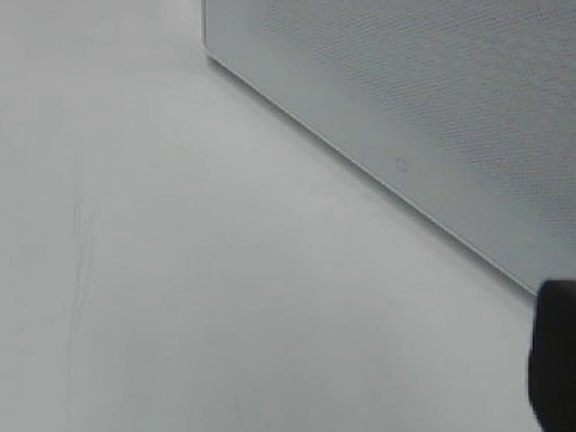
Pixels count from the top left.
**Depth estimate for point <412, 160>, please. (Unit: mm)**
425 mm

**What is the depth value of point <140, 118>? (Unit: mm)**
491 mm

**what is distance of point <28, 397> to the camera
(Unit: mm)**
377 mm

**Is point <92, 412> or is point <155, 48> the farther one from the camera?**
point <155, 48>

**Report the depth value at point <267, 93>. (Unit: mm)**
490 mm

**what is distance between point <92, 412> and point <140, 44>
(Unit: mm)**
269 mm

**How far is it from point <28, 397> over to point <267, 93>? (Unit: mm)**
233 mm

